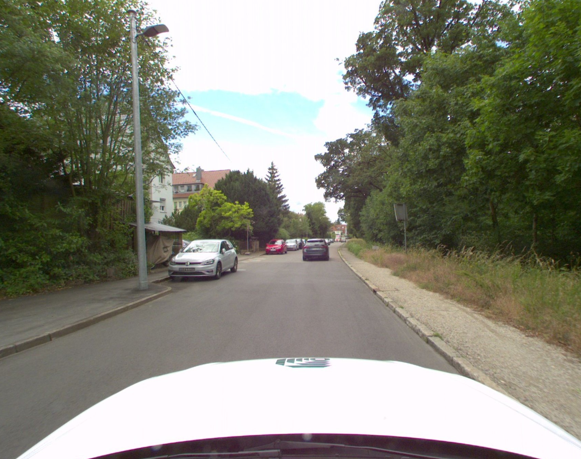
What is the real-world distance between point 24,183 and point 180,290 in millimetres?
5612

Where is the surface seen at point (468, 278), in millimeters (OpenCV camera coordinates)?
(3691, 1003, 6718)

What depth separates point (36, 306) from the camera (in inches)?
283

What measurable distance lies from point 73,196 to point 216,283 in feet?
17.8

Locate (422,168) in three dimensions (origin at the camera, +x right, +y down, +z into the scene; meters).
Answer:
(5.07, -2.29, 12.55)

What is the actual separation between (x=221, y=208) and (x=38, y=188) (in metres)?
19.0

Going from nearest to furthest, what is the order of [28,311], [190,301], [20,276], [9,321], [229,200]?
[9,321], [28,311], [190,301], [20,276], [229,200]

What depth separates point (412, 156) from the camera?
12829mm

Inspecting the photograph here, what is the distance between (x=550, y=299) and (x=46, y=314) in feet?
28.4

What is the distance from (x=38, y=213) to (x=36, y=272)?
2.74 metres

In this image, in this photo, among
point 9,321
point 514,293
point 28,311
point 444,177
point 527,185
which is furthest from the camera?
point 444,177

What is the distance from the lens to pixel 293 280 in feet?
38.4

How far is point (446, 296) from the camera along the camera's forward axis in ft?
24.0

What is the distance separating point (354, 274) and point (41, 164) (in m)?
11.4

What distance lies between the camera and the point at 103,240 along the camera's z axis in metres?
11.9

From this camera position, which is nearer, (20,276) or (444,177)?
(20,276)

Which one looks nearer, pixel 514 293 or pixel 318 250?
pixel 514 293

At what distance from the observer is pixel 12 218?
9607 millimetres

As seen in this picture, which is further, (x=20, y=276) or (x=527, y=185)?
(x=527, y=185)

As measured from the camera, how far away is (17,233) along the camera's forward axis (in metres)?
10.2

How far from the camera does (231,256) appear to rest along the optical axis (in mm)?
13969

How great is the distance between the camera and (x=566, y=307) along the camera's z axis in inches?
171

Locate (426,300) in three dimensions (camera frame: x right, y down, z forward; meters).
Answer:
(2.98, 1.53, 7.11)
